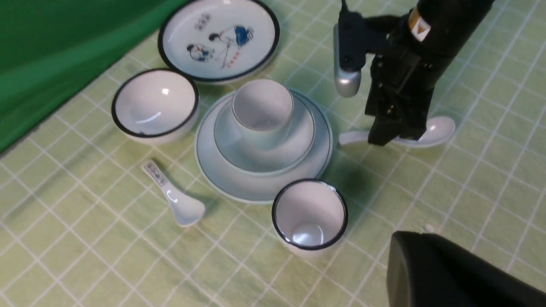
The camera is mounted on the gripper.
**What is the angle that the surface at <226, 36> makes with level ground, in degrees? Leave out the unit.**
2

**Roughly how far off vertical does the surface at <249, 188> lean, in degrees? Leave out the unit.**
75

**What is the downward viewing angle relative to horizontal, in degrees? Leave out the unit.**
59

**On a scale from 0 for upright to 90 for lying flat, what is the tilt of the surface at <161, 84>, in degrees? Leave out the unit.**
44

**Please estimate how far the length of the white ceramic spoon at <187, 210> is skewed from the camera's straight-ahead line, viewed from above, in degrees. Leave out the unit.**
42

